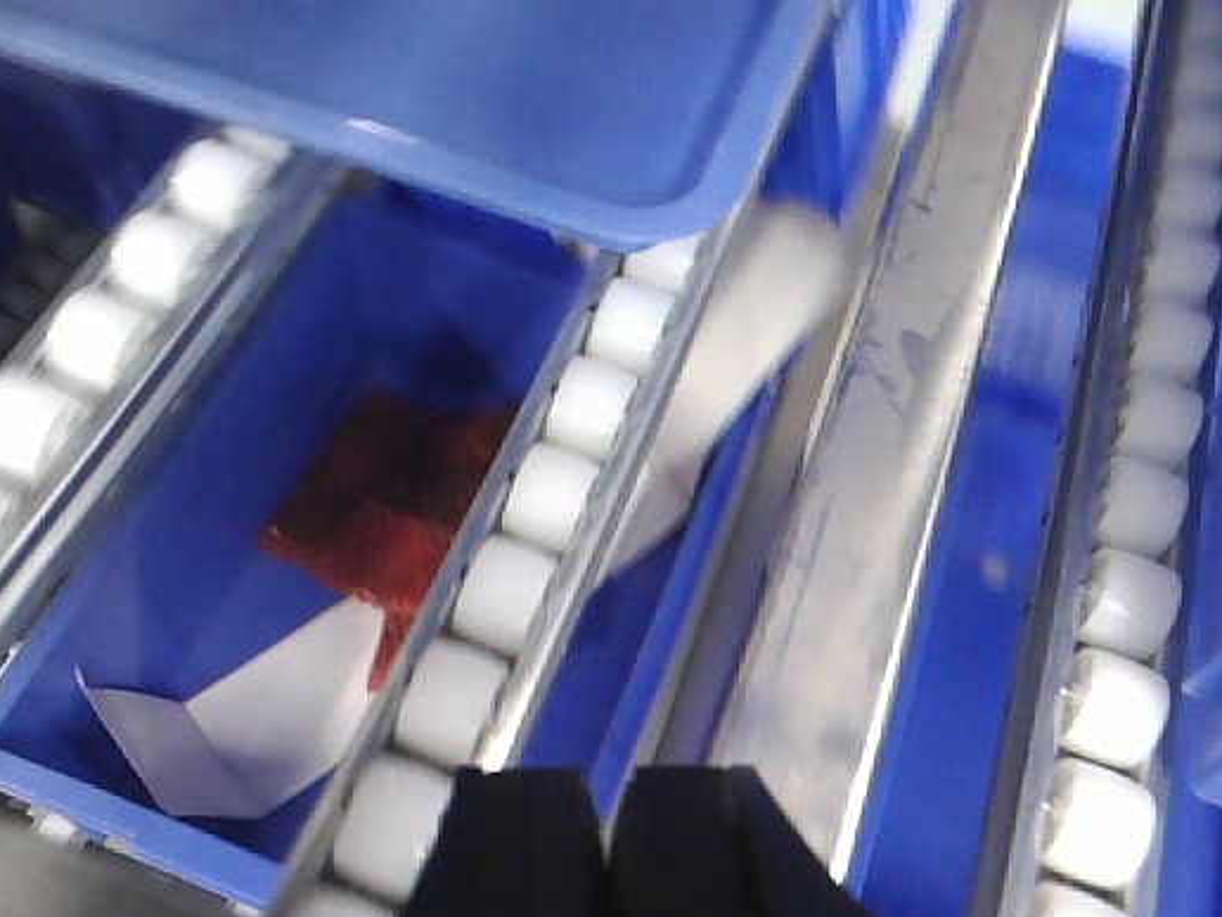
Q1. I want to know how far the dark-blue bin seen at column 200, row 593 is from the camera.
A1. 83.3 centimetres

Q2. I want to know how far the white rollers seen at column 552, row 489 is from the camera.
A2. 34.0 centimetres

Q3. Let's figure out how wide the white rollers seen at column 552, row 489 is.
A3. 2.2 centimetres

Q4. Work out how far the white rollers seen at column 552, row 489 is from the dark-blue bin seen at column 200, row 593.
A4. 56.4 centimetres

